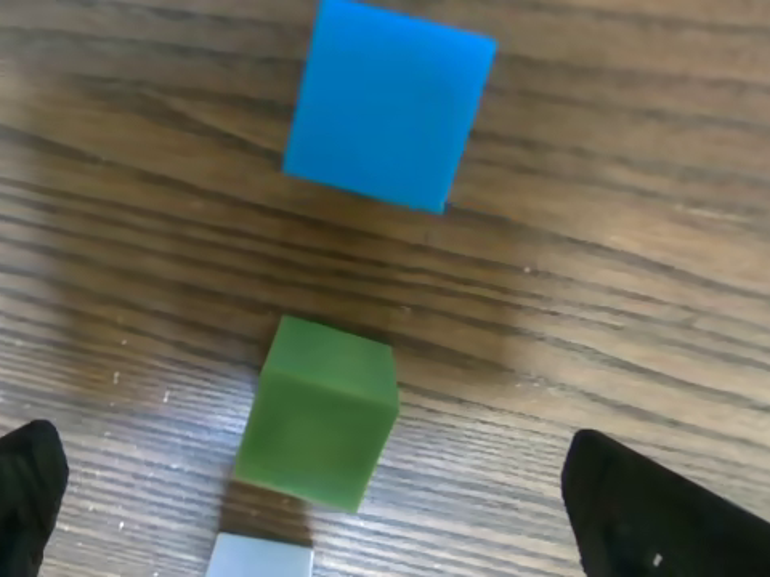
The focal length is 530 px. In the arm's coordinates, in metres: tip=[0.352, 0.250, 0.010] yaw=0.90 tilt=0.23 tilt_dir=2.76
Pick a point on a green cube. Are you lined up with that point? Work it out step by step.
Green cube: at (320, 412)
Where the gripper would land: (312, 455)
Gap right in the image ≈ 0.002 m
Gap up in the image ≈ 0.010 m
Image right, in the arm's axes = (cos(yaw), sin(yaw)) = (cos(0.90), sin(0.90)) = (0.622, 0.783)
Image up, in the arm's axes = (-sin(yaw), cos(yaw)) = (-0.783, 0.622)
Move = gap right × image right + gap up × image up = 0.002 × (0.622, 0.783) + 0.010 × (-0.783, 0.622) = (-0.007, 0.008) m
Goal = tip + move = (0.352, 0.250) + (-0.007, 0.008) = (0.345, 0.258) m
Distance to move = √((-0.007)² + 0.008²) = 0.011 m
Lined up (within 0.02 m)? 0.011 < 0.02, so yes
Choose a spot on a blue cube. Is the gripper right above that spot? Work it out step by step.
Blue cube: at (389, 104)
Where the gripper would land: (312, 455)
Gap right in the image ≈ 0.011 m
Gap up in the image ≈ 0.062 m
Image right, in the arm's axes = (cos(yaw), sin(yaw)) = (cos(0.90), sin(0.90)) = (0.622, 0.783)
Image up, in the arm's axes = (-sin(yaw), cos(yaw)) = (-0.783, 0.622)
Move = gap right × image right + gap up × image up = 0.011 × (0.622, 0.783) + 0.062 × (-0.783, 0.622) = (-0.042, 0.047) m
Goal = tip + move = (0.352, 0.250) + (-0.042, 0.047) = (0.310, 0.297) m
Distance to move = √((-0.042)² + 0.047²) = 0.063 m
Lined up (within 0.02 m)? 0.063 ≥ 0.02, so no
